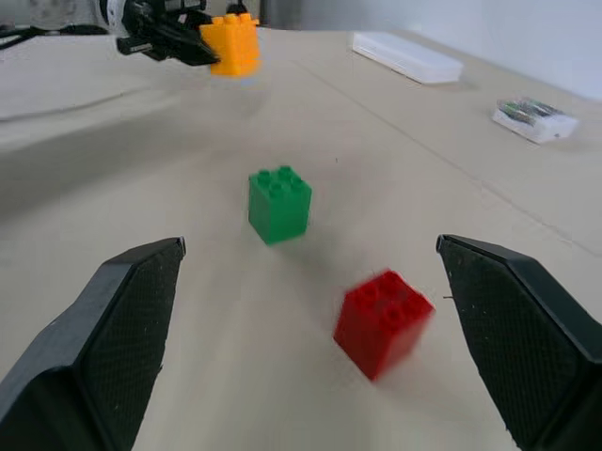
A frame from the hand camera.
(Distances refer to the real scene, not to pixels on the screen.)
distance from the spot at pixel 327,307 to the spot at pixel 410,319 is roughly 5.9 cm
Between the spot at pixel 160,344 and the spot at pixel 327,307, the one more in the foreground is the spot at pixel 160,344.
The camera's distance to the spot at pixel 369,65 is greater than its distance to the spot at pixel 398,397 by 42.5 cm.
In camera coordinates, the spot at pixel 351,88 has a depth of 50.2 cm.
